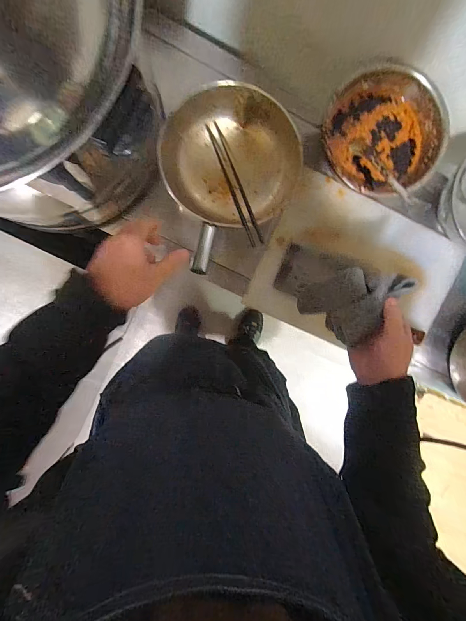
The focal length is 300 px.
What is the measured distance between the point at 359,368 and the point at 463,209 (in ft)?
1.363

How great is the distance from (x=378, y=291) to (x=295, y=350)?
48.94 inches

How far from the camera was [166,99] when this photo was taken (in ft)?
1.933

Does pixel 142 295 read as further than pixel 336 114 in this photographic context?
No

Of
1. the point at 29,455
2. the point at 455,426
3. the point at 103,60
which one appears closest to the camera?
the point at 103,60

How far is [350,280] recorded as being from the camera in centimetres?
45.3

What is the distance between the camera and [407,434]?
16.18 inches

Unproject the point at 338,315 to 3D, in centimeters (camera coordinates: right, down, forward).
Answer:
(16.1, 0.8, 46.1)

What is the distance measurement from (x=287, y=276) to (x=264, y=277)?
4.5 cm

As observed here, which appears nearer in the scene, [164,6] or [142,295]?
[142,295]

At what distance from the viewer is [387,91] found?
521 millimetres

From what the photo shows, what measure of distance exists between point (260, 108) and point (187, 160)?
6.07 inches

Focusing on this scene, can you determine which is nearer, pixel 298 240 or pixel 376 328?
pixel 376 328

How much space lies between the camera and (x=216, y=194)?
0.588 m

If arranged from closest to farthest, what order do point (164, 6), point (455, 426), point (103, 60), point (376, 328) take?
point (103, 60)
point (376, 328)
point (164, 6)
point (455, 426)

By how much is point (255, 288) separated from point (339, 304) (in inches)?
7.28

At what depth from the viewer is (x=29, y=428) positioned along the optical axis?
33.6cm

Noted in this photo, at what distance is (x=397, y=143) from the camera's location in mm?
549

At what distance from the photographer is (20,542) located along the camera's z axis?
11.44 inches

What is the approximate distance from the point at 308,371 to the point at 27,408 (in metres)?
1.441

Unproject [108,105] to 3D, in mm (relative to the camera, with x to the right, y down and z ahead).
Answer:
(-120, -198, 291)

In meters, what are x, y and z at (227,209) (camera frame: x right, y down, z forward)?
(-0.010, -0.199, 0.591)

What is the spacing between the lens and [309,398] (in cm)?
160.9
